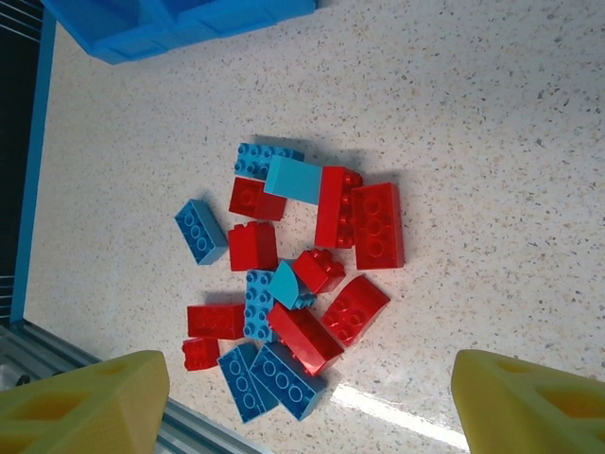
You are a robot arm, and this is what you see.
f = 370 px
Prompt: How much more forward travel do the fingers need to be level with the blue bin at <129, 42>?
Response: 39.2 centimeters.

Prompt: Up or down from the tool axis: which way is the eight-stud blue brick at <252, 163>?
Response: Down.

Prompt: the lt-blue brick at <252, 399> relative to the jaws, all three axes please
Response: 4.8 centimeters left, then 21.1 centimeters down, then 16.2 centimeters forward.

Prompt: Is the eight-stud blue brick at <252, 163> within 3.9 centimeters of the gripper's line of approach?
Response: No.

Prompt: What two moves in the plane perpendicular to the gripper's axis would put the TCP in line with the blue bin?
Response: 19.9 centimeters left, then 8.0 centimeters up.

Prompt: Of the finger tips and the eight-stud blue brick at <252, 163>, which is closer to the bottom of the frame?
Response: The finger tips.

